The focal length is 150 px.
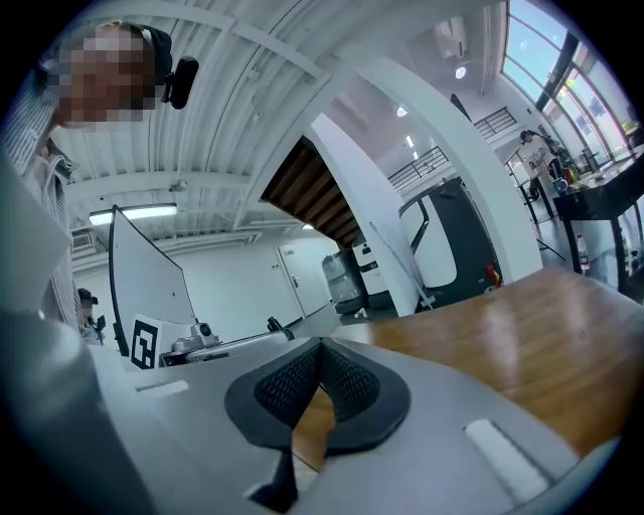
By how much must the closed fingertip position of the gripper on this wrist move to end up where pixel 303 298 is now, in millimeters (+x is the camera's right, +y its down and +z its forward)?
(-469, 895, 3550)

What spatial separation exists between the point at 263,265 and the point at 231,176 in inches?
80.72

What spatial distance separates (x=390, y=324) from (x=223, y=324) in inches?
118.93

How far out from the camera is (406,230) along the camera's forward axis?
1.31 m

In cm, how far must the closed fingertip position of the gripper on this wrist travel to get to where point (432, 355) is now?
37.0

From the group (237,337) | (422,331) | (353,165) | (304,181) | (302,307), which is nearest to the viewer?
(422,331)

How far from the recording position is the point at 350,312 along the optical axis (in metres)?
2.44

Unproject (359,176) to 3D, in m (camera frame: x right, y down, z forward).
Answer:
(0.422, -0.952, 1.584)

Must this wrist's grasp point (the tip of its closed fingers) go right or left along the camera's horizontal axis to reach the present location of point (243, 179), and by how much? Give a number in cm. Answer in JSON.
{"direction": "left", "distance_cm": 112.0}

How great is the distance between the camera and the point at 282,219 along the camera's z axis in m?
3.20

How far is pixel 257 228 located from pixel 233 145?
1879 mm

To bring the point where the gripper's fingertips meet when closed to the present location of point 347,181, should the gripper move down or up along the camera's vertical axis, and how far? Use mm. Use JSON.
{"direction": "up", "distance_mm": 743}

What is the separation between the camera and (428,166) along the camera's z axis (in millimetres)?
4535

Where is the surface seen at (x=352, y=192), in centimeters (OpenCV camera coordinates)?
(25.8, -57.8, 123.1)

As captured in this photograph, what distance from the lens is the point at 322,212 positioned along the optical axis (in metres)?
2.73

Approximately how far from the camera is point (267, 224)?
114.76 inches

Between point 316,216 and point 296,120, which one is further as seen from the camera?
point 316,216

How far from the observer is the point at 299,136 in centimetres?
142.7

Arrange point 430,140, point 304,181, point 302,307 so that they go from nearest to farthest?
point 304,181, point 302,307, point 430,140

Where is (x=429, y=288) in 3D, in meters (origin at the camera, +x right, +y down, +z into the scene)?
(0.967, 0.258, 1.207)

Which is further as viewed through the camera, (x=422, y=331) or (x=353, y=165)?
(x=353, y=165)

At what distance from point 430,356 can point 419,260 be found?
116.5 centimetres

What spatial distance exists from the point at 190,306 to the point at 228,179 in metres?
1.63

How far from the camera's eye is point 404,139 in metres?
5.08

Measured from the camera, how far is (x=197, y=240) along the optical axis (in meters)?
2.33

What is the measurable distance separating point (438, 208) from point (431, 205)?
6.2cm

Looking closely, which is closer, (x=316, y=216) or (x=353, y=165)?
(x=353, y=165)
